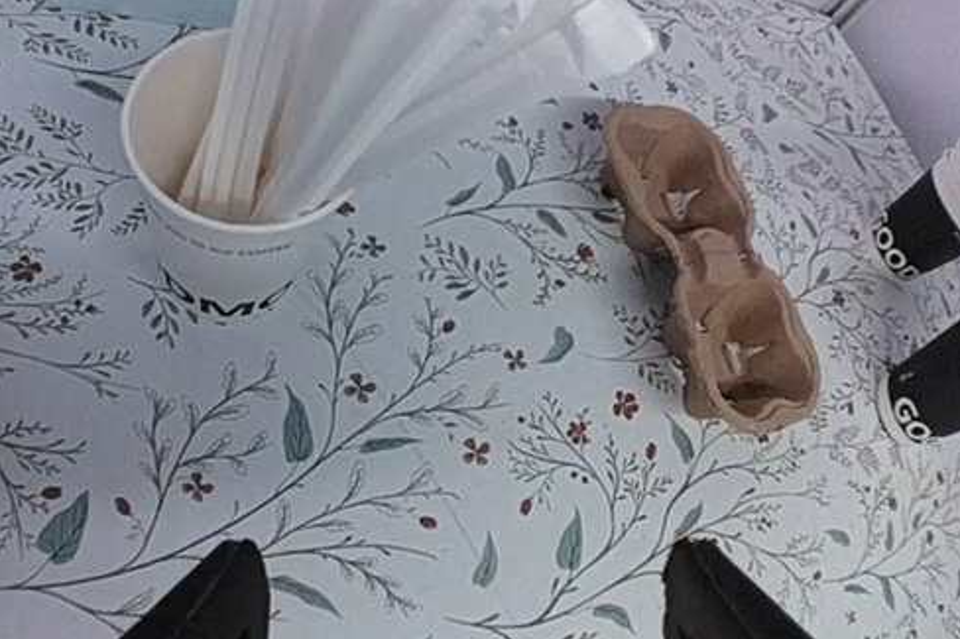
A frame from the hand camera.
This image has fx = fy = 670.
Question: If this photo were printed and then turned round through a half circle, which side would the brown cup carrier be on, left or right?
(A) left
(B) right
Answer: A

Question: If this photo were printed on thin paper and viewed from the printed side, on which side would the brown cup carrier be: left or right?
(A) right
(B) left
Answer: A

